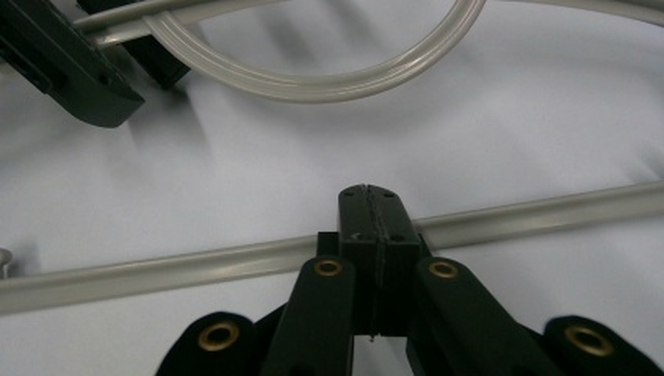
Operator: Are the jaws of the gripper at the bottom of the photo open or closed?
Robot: The gripper's jaws are closed together.
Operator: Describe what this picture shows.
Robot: Black gripper jaws are at a pale, translucent tube on a white surface, with a curved length of similar tubing and another dark gripper-like part near the top.
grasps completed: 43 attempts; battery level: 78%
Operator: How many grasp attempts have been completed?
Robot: 43 grasp attempts have been completed.
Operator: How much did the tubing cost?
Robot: The photo can't tell us what the tubing cost.
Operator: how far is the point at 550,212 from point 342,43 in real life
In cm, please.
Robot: About 11.9cm
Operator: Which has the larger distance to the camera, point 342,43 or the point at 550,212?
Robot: Point 342,43
